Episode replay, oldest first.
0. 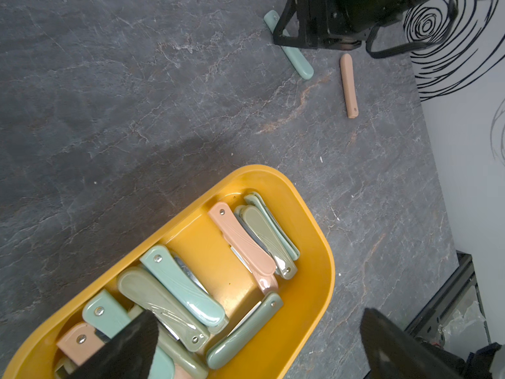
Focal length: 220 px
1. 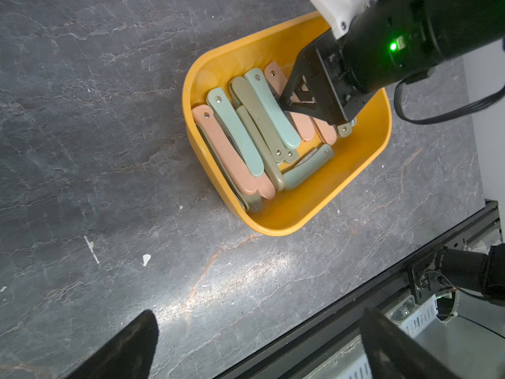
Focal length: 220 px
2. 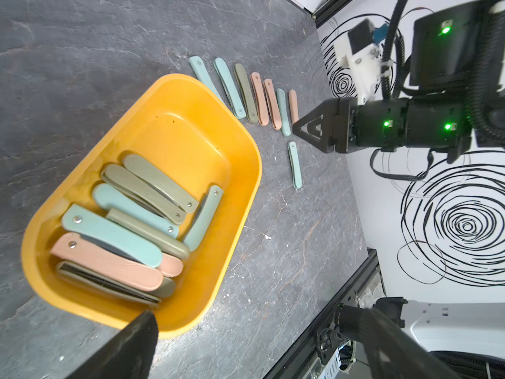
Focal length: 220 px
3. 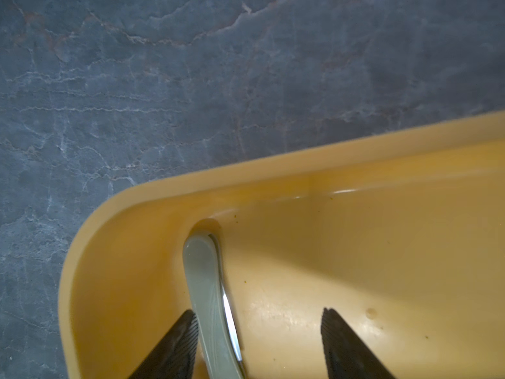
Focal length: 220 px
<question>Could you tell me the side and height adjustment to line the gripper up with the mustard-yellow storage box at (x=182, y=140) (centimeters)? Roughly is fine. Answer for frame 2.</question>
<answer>left by 11 cm and up by 2 cm</answer>
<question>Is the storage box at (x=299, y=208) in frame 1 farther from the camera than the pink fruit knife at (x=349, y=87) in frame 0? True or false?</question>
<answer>false</answer>
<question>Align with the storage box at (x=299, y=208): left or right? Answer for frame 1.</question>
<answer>right</answer>
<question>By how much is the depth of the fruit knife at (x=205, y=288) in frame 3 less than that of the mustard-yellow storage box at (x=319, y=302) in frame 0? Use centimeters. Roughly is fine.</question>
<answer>10 cm</answer>
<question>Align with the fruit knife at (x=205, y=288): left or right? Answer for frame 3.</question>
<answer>left</answer>
